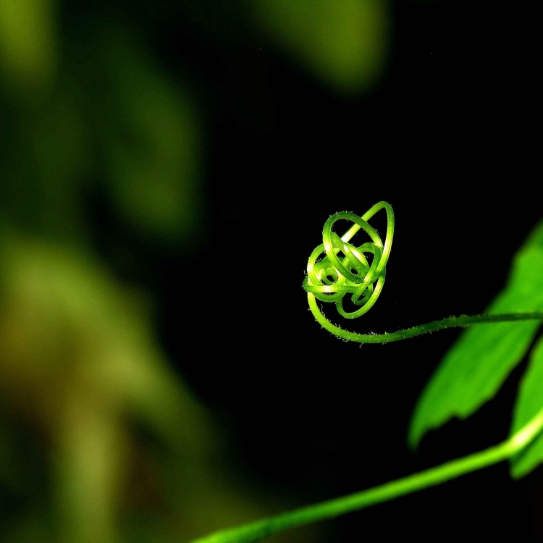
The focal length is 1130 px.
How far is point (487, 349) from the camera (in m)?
0.163
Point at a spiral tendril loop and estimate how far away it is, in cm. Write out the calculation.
Position in the image: (350, 263)
Edges: (331, 300), (379, 202)
Apparent size = √((379 - 331)² + (300 - 202)²) = 109 px
True size ≈ 1.3 cm
Depth = focal length × true size / apparent size = 1130 × 1.3 / 109 = 13.5 cm
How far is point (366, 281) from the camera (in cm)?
13.0
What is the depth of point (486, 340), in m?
0.165
